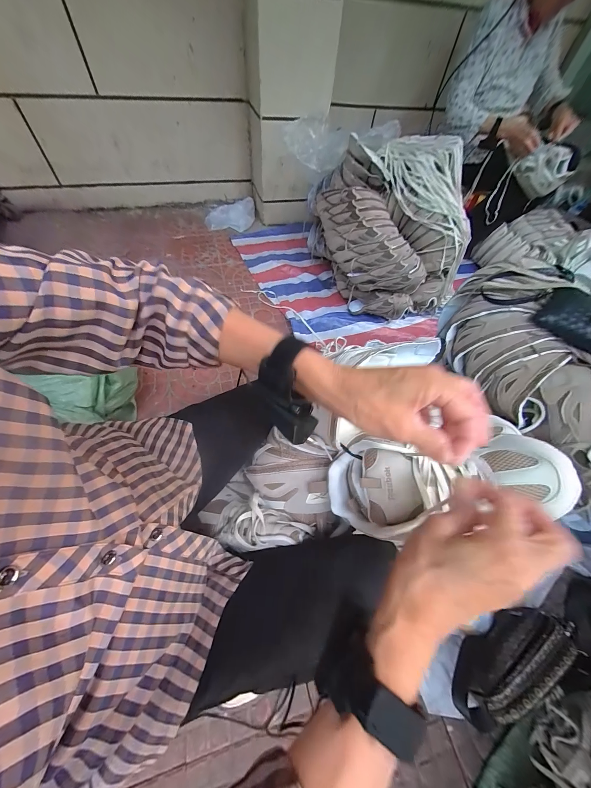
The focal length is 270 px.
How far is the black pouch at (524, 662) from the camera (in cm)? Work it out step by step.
Endpoints: (456, 709), (571, 622)
Real size ≈ 28.1 cm
Apparent size = √((571 - 456)² + (709 - 622)²) = 144 px
Distance = focal length × real size / apparent size = 270 × 28.1 / 144 = 52.7 cm
